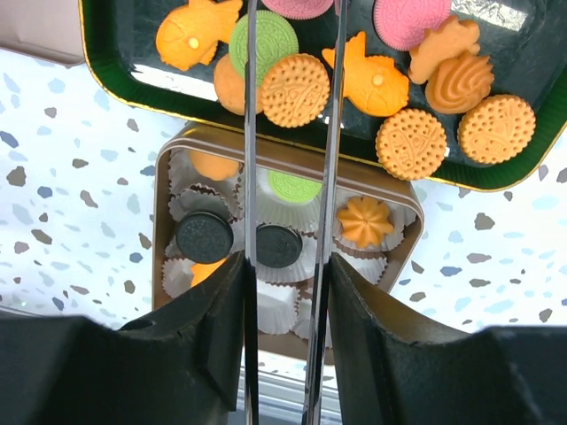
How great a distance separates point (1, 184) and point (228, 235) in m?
0.225

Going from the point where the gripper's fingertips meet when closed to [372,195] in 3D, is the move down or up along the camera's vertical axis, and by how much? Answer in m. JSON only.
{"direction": "up", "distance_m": 0.032}

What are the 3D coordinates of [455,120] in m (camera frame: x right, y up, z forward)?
(0.117, 0.069, 0.245)

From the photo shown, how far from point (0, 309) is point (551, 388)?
54.2cm

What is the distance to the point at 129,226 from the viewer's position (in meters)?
0.329

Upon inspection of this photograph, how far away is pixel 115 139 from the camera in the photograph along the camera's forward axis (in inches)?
11.07

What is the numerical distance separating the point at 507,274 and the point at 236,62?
29.5cm

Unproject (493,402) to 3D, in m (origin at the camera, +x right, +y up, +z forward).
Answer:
(0.021, -0.019, 0.035)

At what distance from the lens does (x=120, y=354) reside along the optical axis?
0.137 ft

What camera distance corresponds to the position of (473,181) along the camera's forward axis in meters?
0.252

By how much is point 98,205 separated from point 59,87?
0.345 ft

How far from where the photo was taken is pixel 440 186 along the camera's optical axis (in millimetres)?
277

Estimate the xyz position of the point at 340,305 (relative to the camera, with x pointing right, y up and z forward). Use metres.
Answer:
(0.015, -0.027, 0.108)

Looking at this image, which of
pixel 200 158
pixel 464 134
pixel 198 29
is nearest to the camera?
pixel 198 29

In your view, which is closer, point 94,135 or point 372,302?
point 372,302

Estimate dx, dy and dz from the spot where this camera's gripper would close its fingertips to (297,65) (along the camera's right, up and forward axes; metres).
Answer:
(0.005, 0.110, 0.062)

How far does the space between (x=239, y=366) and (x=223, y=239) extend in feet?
0.540

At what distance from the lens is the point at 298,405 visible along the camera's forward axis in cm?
46.3

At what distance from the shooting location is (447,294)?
13.26 inches

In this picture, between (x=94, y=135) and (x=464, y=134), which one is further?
(x=94, y=135)

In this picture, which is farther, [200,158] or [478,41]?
[200,158]

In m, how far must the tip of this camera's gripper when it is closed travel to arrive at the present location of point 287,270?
0.168

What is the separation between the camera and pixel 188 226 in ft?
0.895

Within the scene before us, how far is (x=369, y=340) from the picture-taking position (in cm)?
7.1

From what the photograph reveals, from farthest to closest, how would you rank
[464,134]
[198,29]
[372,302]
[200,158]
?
[200,158] > [464,134] > [198,29] > [372,302]

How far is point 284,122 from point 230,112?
4.3 cm

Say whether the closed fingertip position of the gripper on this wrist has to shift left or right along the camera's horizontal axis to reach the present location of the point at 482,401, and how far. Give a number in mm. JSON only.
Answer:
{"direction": "right", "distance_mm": 22}
